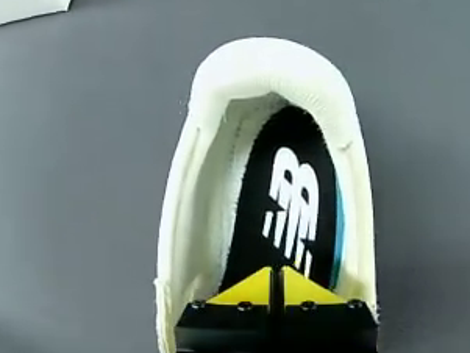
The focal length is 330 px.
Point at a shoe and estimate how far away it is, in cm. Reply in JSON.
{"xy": [267, 185], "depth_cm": 13.9}
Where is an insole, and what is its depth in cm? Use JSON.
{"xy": [289, 213], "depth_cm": 14.0}
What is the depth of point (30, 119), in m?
0.197
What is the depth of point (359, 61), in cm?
20.2
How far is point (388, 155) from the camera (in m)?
0.193
